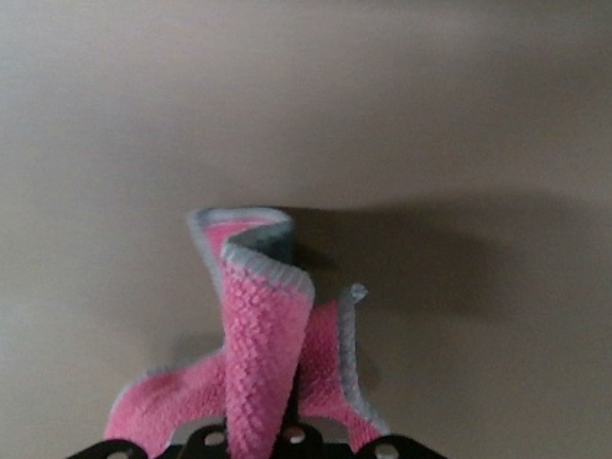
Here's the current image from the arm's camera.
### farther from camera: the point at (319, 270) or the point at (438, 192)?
the point at (319, 270)

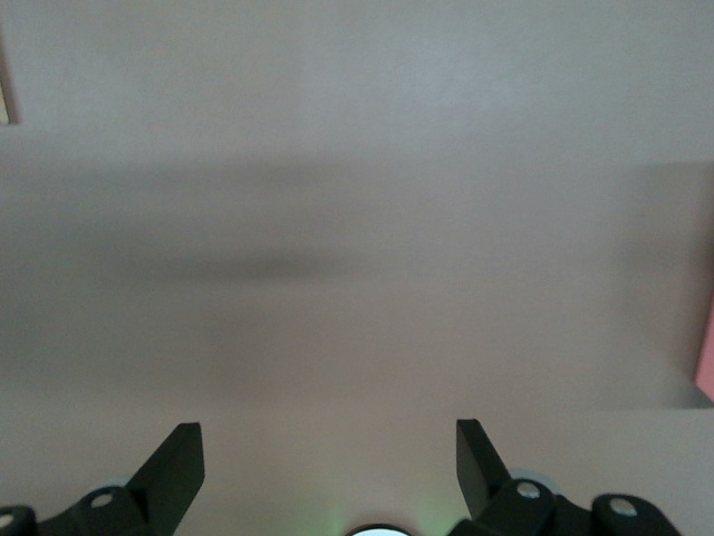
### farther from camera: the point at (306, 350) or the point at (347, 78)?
the point at (306, 350)

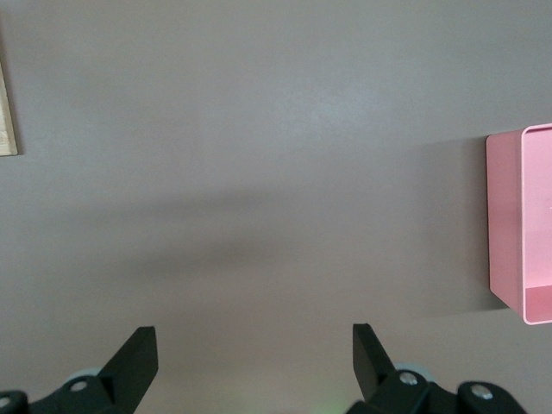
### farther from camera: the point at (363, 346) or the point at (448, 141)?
the point at (448, 141)

